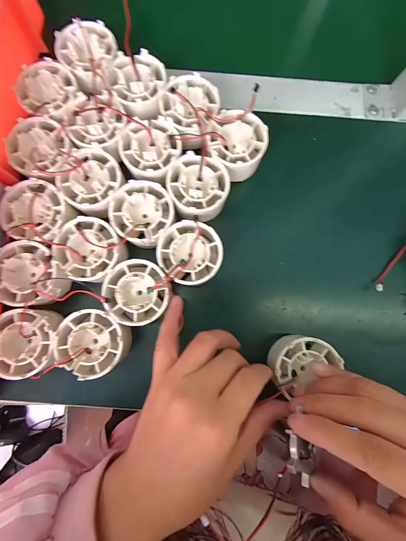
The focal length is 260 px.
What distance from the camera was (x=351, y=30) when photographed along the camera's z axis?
56.0cm

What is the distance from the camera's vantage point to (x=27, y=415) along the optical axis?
719 mm

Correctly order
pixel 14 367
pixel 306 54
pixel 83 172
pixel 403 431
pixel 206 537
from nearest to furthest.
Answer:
pixel 403 431, pixel 206 537, pixel 14 367, pixel 83 172, pixel 306 54

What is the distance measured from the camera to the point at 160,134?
0.746 feet

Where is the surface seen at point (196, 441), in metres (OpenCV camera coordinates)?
(-0.003, 0.094, 0.142)

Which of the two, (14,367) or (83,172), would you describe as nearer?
(14,367)

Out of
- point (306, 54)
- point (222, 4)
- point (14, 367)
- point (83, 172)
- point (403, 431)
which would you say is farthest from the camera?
point (306, 54)

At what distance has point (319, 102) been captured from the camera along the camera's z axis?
27.5cm

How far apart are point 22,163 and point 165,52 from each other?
57.5cm

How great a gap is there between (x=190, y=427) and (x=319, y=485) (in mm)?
87

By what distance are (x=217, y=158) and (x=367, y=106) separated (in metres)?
0.184

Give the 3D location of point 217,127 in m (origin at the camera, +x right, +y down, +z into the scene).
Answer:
(0.012, -0.125, 0.226)

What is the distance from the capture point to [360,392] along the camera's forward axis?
15.5cm

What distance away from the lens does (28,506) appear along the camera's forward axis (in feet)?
0.558

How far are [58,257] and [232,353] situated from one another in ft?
0.508

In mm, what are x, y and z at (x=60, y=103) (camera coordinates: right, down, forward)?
(-125, -146, 227)

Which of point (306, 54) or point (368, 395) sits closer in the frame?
point (368, 395)

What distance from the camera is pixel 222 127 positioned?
0.742 ft

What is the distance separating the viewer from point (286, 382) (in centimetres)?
19.7

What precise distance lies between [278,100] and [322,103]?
0.157 ft

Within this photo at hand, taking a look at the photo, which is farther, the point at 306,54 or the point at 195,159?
the point at 306,54

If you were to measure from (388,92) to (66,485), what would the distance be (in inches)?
17.92

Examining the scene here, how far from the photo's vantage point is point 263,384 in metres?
0.174
